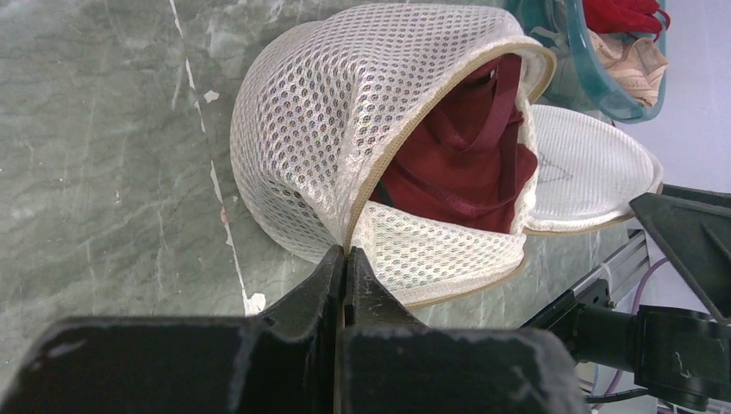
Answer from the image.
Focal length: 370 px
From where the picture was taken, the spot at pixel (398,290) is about 17.2 cm away.
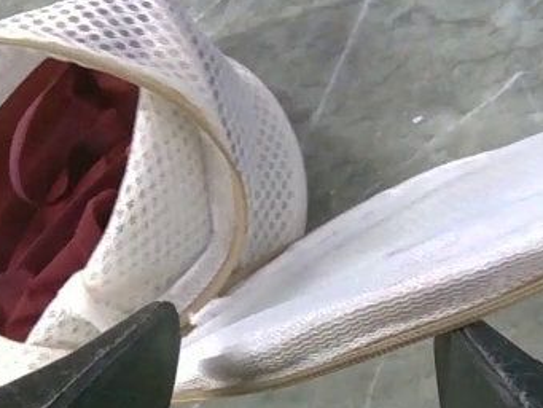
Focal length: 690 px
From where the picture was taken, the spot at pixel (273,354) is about 15.9 cm away.
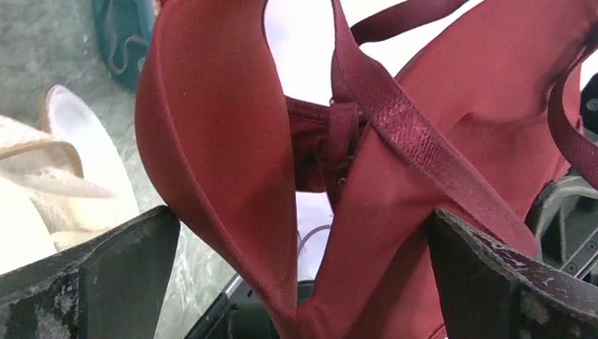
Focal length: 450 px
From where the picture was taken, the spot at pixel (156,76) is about 10.9 cm away.
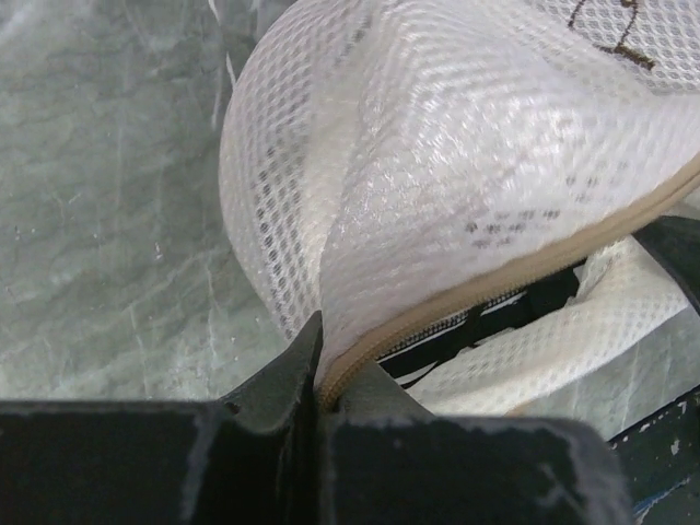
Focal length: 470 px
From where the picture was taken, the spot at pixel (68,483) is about 3.1 cm away.
